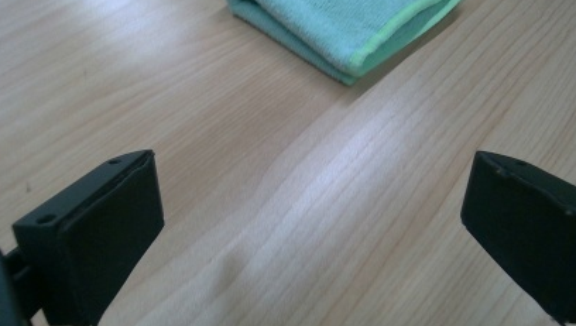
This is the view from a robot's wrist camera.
Q: Can you tell if the cloth near (346, 28) is more than 110 mm away from the camera?
A: yes
Q: Camera distance of pixel (562, 242) in millimeters?
A: 55 mm
Q: Let me check the distance from the cloth near (346, 28) to pixel (312, 240). Use millimeters.
A: 118 mm
